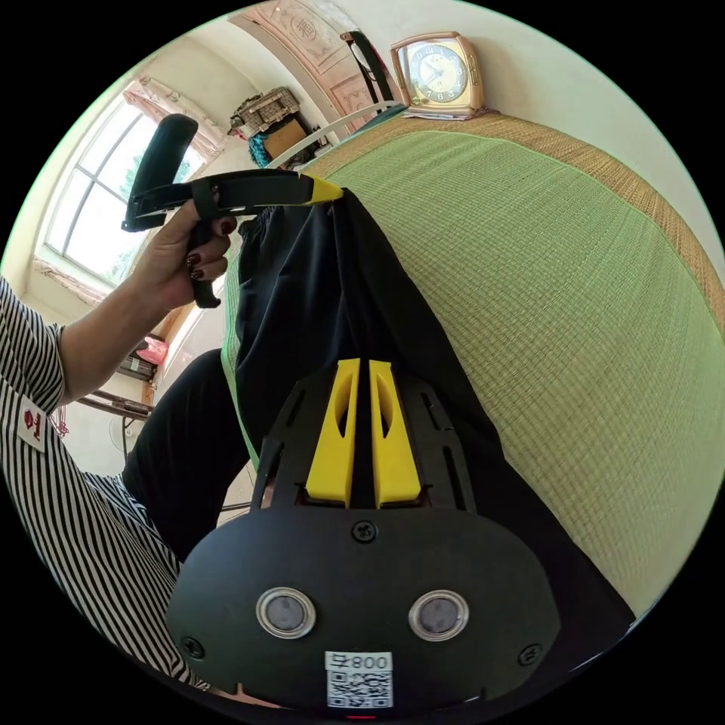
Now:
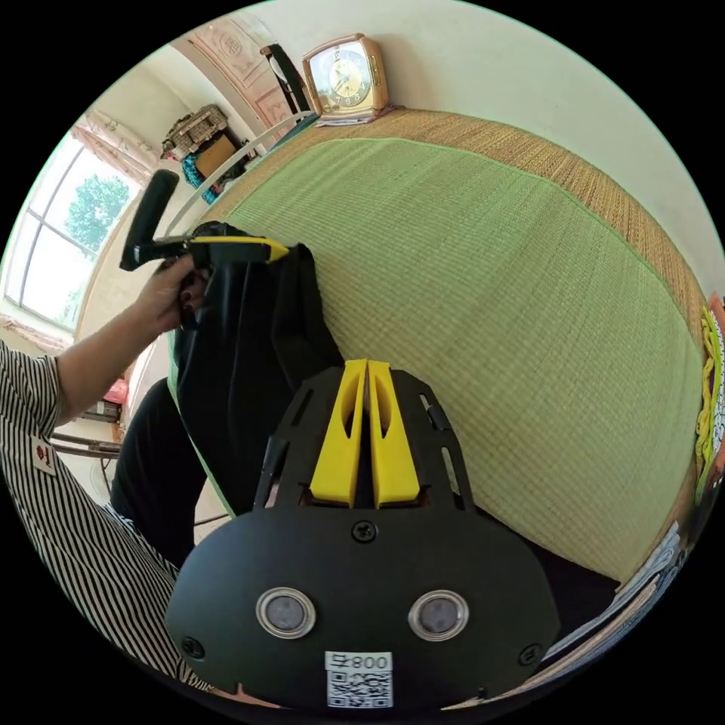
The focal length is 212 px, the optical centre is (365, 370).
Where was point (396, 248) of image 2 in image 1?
[536, 252]
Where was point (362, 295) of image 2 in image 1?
[505, 296]
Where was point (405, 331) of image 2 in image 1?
[555, 349]
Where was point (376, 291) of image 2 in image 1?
[521, 295]
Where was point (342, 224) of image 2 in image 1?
[467, 212]
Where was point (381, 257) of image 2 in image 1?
[522, 258]
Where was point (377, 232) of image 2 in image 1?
[511, 229]
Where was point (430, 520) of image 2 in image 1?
on the gripper
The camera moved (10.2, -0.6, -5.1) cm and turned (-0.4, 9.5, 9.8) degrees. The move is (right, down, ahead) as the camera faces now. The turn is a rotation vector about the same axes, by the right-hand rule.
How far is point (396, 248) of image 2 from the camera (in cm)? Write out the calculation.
Match in image 1: (536, 252)
Lens distortion: too large to triangulate
Estimated depth ≈ 25.9 cm
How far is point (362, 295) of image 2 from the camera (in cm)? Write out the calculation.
Match in image 1: (505, 296)
Lens distortion: too large to triangulate
Estimated depth ≈ 25.8 cm
